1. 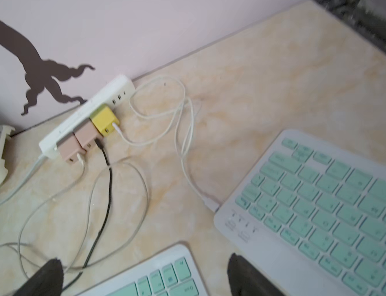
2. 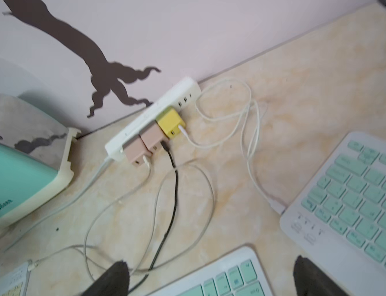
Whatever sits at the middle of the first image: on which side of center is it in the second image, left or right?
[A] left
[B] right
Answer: [B] right
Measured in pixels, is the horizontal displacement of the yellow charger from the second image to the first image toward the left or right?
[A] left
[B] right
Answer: [A] left
